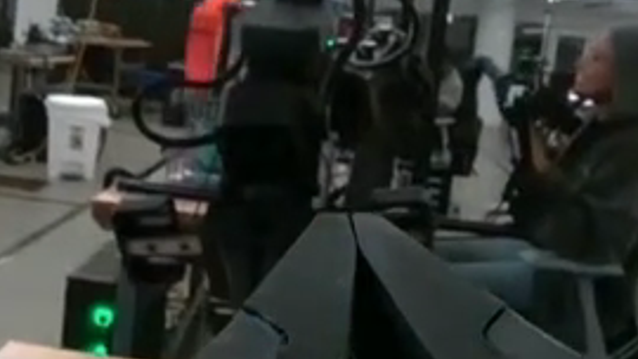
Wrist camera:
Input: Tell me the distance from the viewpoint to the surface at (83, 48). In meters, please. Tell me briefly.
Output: About 5.60 m.
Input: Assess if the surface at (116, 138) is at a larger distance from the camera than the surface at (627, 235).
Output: Yep.
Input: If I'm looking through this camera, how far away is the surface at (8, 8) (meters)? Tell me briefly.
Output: About 5.54 m from the camera.
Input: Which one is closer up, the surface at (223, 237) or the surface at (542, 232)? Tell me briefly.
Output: Closer: the surface at (223, 237)
